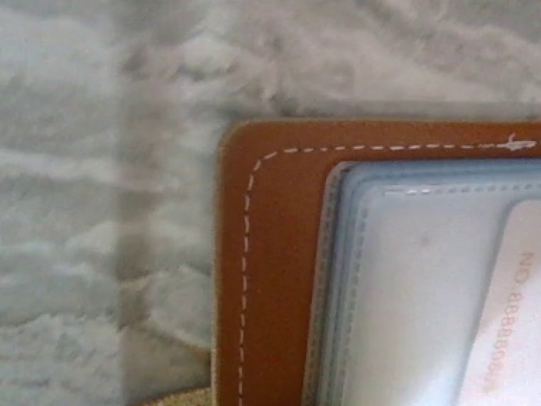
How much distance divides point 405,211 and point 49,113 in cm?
4.6

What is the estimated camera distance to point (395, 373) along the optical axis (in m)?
0.086

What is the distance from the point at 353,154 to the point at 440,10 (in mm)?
23

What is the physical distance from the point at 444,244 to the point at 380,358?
0.067 ft

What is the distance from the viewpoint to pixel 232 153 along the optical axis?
72 millimetres

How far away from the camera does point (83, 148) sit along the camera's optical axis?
69mm

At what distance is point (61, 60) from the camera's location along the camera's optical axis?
0.212 feet

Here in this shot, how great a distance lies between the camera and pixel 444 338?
8.5 centimetres

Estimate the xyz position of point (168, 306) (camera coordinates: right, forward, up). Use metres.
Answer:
(-0.014, 0.080, -0.015)

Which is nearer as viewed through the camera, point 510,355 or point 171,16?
point 171,16

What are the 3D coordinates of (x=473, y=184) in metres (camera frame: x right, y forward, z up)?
(0.029, 0.077, 0.003)

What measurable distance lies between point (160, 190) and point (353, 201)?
25 millimetres

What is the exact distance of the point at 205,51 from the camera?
0.225 ft

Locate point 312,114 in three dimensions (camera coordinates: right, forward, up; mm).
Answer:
(6, 76, 12)

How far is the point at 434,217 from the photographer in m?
0.077

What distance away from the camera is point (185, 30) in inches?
2.64

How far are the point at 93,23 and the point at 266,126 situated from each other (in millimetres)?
23

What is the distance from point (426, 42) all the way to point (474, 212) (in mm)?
25

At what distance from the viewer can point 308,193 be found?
0.247ft
